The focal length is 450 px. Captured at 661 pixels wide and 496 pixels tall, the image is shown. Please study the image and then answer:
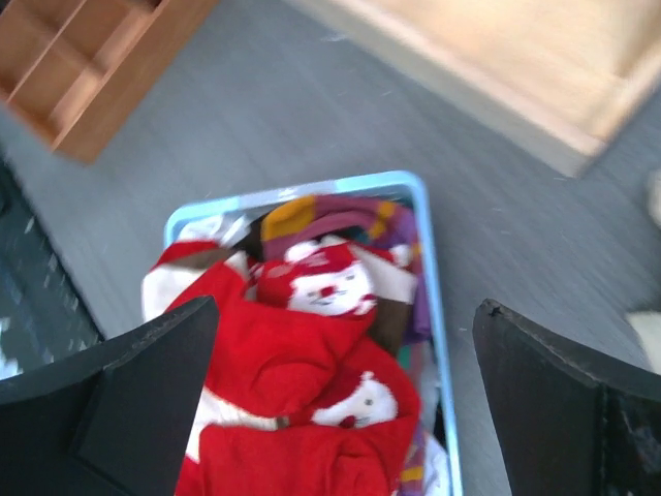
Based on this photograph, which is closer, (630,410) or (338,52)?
(630,410)

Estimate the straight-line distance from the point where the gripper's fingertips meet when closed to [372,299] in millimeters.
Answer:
138

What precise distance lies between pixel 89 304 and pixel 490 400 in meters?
0.46

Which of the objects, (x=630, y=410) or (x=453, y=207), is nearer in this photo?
(x=630, y=410)

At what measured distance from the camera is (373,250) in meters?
0.34

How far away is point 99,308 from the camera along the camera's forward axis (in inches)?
18.67

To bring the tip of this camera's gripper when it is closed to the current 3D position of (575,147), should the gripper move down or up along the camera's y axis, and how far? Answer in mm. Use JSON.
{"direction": "up", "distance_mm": 95}

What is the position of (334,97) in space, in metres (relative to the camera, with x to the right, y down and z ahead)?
(0.004, -0.147, 0.439)

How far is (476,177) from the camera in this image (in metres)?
0.39

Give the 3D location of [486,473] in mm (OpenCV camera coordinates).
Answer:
(127, 183, 353)

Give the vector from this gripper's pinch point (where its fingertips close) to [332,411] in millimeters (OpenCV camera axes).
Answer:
(-2, 83, 131)

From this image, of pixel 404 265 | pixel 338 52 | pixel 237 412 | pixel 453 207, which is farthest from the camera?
pixel 338 52

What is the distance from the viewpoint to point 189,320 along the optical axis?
0.417ft

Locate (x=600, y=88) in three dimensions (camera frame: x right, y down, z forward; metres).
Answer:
(0.230, -0.136, 0.369)

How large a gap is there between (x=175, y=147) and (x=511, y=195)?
0.34 metres

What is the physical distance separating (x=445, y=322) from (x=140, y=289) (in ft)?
1.00

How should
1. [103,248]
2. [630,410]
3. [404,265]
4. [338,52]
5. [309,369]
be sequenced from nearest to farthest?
[630,410], [309,369], [404,265], [338,52], [103,248]

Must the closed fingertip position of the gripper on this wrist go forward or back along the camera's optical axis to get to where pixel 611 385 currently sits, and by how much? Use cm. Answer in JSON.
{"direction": "back", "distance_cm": 7.6}

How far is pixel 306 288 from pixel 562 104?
0.27 meters

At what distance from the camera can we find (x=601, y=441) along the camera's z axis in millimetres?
72

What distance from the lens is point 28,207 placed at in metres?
0.52

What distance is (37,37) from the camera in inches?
21.03

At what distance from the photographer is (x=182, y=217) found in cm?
36.5

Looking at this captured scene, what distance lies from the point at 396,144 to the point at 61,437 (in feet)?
1.25

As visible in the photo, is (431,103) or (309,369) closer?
(309,369)

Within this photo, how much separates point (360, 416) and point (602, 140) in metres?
0.26

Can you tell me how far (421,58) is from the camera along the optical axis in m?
0.38
